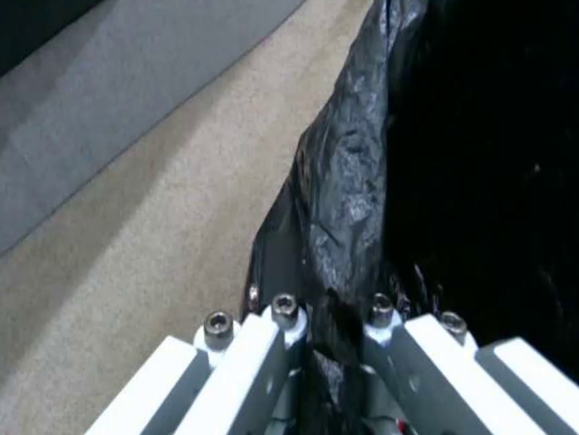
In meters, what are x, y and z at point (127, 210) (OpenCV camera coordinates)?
(-0.238, -0.008, 0.480)

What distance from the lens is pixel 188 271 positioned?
0.439 metres

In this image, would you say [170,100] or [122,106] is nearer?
[122,106]

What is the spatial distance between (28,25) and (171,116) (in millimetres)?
251

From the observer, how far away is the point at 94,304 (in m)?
0.410

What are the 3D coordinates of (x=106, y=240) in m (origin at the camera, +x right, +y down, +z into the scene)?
(-0.256, 0.024, 0.454)

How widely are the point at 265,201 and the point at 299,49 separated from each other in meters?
0.313

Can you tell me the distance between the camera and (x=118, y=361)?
0.378m

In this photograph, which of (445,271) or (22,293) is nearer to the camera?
(445,271)

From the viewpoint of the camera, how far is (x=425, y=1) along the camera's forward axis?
125 mm

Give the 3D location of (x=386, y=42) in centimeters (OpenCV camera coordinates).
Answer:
(3.6, -4.8, 12.4)

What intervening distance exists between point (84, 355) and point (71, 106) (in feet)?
0.786

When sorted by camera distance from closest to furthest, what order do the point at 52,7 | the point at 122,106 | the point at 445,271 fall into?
1. the point at 445,271
2. the point at 52,7
3. the point at 122,106

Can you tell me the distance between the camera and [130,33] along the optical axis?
0.452 metres

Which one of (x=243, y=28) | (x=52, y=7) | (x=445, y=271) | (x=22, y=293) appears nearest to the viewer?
(x=445, y=271)

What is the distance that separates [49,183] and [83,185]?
5.1cm

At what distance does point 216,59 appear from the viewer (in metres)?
0.606

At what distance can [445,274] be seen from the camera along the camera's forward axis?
23.5 cm

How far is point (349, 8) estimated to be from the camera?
77.6cm

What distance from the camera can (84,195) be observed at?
19.20 inches

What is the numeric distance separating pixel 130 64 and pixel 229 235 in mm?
235

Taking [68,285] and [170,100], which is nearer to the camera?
[68,285]

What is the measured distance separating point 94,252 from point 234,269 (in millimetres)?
193
